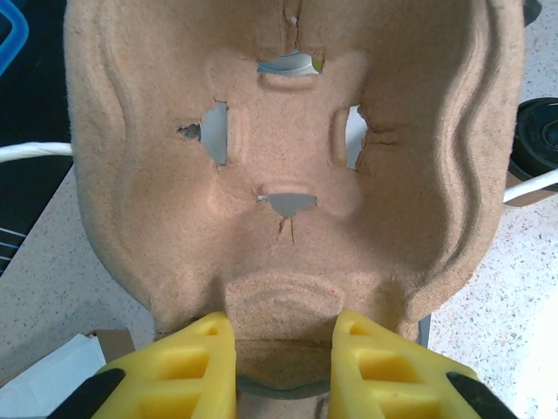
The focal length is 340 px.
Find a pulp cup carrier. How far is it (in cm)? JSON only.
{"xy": [288, 131], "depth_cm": 11.0}
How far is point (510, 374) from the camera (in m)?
0.320
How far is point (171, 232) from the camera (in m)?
0.096
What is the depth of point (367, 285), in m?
0.093
